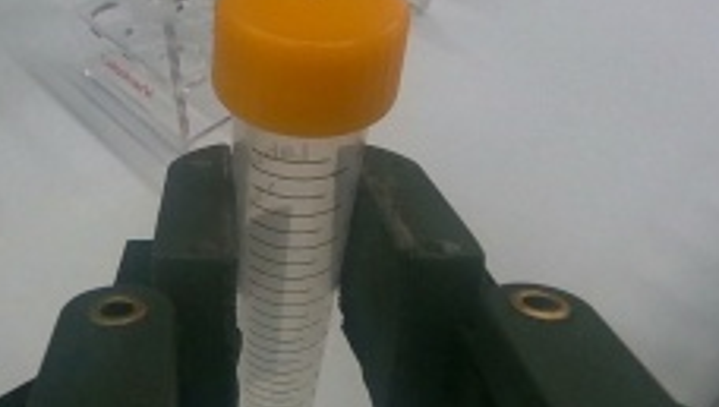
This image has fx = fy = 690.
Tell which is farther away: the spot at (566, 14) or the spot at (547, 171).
The spot at (566, 14)
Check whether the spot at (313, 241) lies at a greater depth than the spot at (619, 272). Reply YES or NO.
NO
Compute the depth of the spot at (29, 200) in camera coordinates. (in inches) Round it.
10 in
